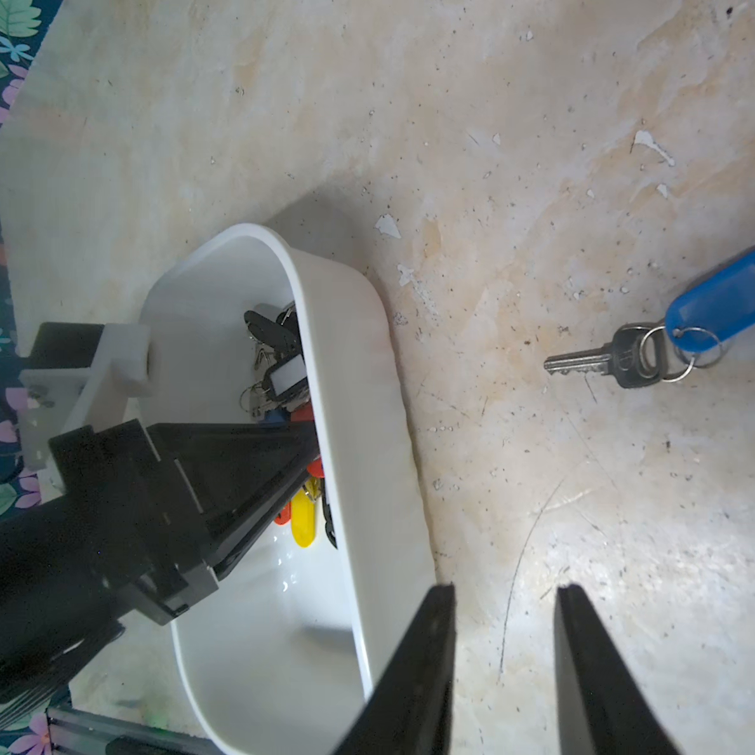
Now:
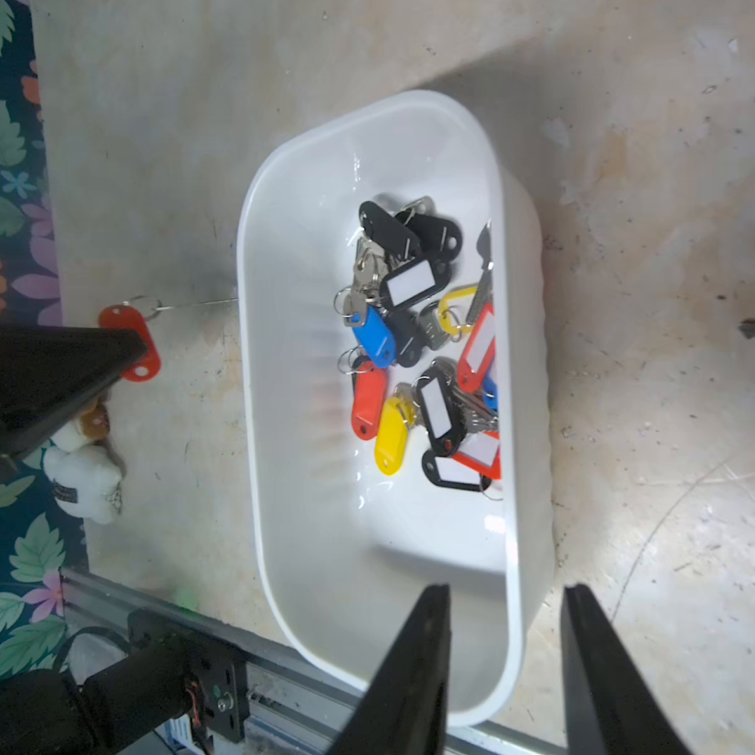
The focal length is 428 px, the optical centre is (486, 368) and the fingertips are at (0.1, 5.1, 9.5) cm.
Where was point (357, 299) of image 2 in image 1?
[259, 395]
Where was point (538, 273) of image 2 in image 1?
[386, 346]
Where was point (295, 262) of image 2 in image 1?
[201, 369]
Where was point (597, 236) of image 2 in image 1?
[430, 307]
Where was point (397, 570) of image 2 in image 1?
[321, 646]
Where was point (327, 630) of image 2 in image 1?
[264, 725]
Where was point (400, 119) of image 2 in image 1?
[238, 246]
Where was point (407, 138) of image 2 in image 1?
[256, 258]
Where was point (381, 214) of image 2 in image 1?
[262, 319]
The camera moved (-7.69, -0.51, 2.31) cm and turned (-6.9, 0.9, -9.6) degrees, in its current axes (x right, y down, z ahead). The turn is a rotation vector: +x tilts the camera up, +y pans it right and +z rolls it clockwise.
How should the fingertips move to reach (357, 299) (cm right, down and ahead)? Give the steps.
Match in image 1: (259, 395)
Lens distortion: small
Corrected for the turn = (259, 395) rotated by (6.9, -0.9, 9.6) degrees = (252, 304)
Parallax in x = 252 - 357 = -105 px
Pixels from centre = 252 - 486 = -234 px
Depth = (focal length * move right - pixels from centre * move ahead) / parallax = (428 * (-7.69) - (-234) * 2.31) / (-105) = (-3291.32 - (-540.54)) / (-105) = -2750.78 / (-105) = 26.2 cm
Right of the camera ~ -7.9 cm
Down from the camera ~ -3.9 cm
Offset = (right, down, depth) - fingertips = (-7.9, -3.9, 26.2) - (0.1, 5.1, 9.5) = (-8.0, -9.0, 16.7) cm
Would the fingertips close on that exact spot? no
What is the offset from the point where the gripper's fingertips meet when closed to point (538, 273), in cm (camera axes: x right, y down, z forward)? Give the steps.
Match in image 1: (386, 346)
Lens distortion: small
Corrected for the turn = (386, 346) rotated by (6.9, -0.9, 9.6) degrees = (387, 276)
Parallax in x = 387 - 538 = -151 px
Pixels from centre = 387 - 486 = -99 px
Depth = (focal length * move right - pixels from centre * move ahead) / parallax = (428 * (-7.69) - (-99) * 2.31) / (-151) = (-3291.32 - (-228.69)) / (-151) = -3062.63 / (-151) = 20.3 cm
Right of the camera ~ 2.5 cm
Down from the camera ~ -4.2 cm
Offset = (right, down, depth) - fingertips = (2.5, -4.2, 20.3) - (0.1, 5.1, 9.5) = (2.4, -9.3, 10.8) cm
Would the fingertips close on that exact spot? no
